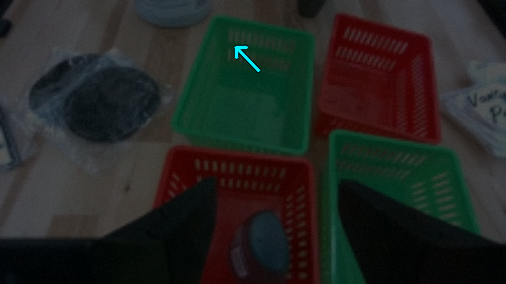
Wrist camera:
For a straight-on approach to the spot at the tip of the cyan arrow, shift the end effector 3.0 centimetres left and 5.5 centimetres up.
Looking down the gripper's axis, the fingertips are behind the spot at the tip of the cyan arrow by 22.6 centimetres.
